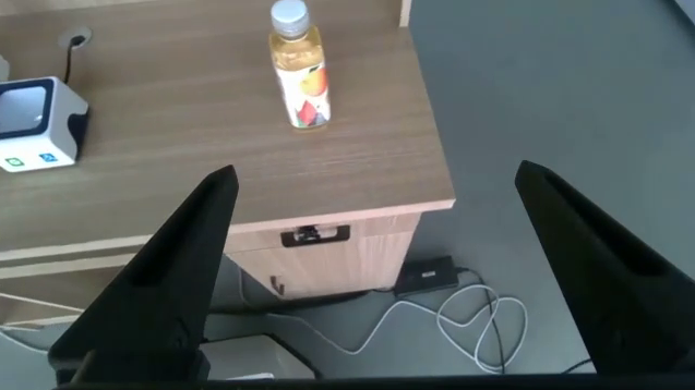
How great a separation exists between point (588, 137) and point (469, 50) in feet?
2.00

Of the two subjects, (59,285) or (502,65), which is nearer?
(59,285)

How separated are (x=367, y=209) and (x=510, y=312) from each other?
0.88m

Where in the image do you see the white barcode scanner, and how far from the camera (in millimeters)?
(31, 123), 469 millimeters

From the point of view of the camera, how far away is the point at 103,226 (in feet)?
1.50

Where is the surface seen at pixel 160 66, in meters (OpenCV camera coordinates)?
(-0.308, -0.213, 0.587)

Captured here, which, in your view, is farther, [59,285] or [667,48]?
[667,48]

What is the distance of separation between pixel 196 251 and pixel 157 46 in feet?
2.14

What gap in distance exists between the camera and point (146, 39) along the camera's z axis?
0.62 meters

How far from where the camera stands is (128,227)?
1.495 ft

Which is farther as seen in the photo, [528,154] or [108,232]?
[528,154]

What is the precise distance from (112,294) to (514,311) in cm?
123.9

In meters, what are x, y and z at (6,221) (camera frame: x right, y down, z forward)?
(-0.445, 0.035, 0.462)

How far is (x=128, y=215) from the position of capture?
46.3 cm

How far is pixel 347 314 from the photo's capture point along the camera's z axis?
1.13 m

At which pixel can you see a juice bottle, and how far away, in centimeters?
(298, 65), 41.6 centimeters

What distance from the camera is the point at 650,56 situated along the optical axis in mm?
1550

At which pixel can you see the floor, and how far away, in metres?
(468, 315), 1.117 metres

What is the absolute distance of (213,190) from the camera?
104mm

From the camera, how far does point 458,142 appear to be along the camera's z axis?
1.37 meters
